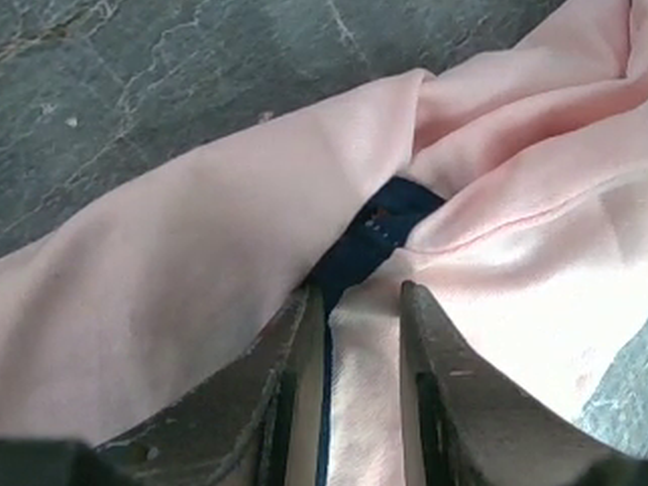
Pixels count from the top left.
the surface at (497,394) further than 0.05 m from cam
yes
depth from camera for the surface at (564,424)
I'd estimate 8.4 cm.
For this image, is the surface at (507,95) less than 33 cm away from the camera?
yes
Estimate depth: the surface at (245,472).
The depth is 7.2 cm.
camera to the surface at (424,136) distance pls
It's 14.7 cm away.
